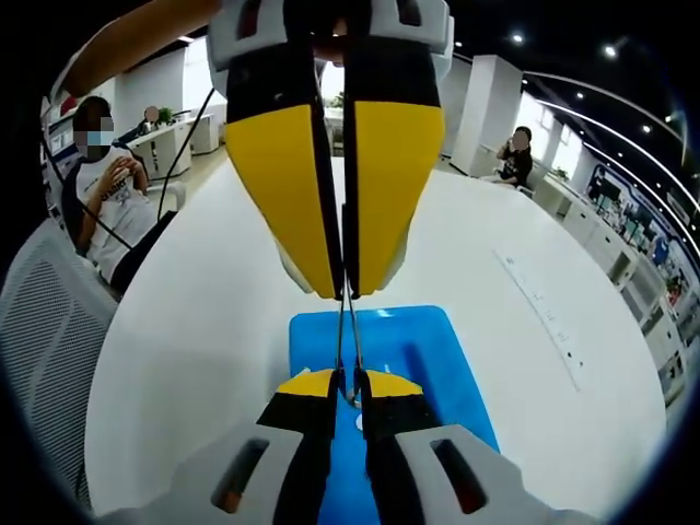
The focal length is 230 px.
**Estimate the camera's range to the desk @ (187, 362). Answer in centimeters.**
Maybe 15.7 centimeters.

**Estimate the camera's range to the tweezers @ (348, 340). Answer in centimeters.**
Maybe 18.2 centimeters.

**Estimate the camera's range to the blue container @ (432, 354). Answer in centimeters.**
Maybe 17.8 centimeters.

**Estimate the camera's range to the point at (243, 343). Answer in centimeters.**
Maybe 18.6 centimeters.

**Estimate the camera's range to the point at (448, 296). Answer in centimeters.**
Maybe 26.6 centimeters.

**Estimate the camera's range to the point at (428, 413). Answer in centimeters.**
Maybe 6.7 centimeters.

